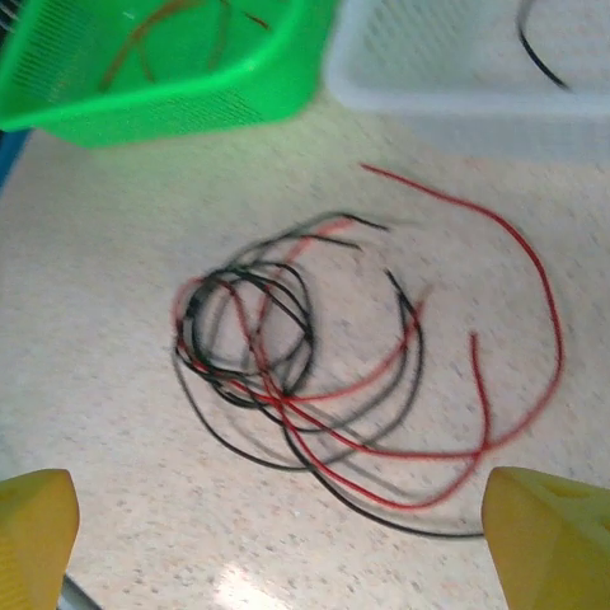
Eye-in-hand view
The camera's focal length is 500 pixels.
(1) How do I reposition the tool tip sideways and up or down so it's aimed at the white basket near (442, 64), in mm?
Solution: Right 115 millimeters, up 74 millimeters
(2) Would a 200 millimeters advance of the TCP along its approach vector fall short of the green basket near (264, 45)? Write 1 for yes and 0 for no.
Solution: 1
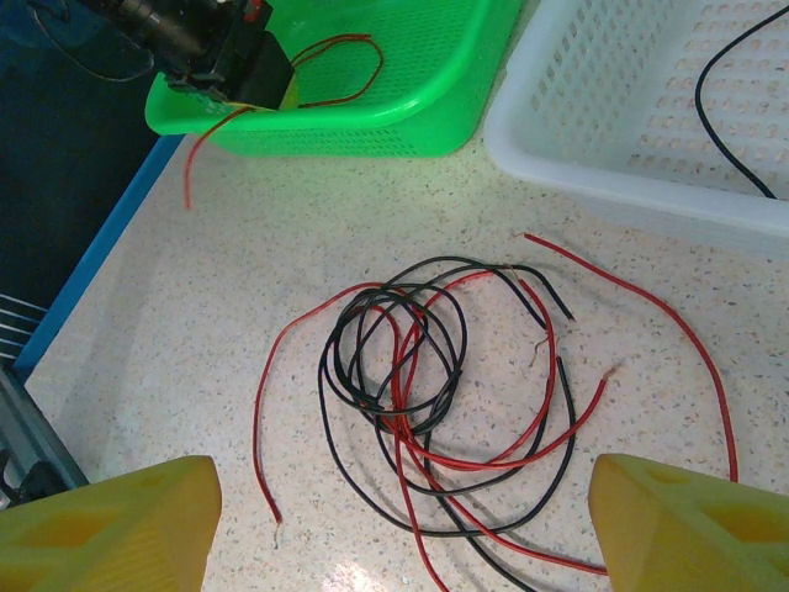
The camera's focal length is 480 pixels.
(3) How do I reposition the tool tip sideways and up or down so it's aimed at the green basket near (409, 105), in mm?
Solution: Right 6 millimeters, up 48 millimeters
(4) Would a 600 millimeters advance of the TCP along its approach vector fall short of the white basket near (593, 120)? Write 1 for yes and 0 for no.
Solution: 0
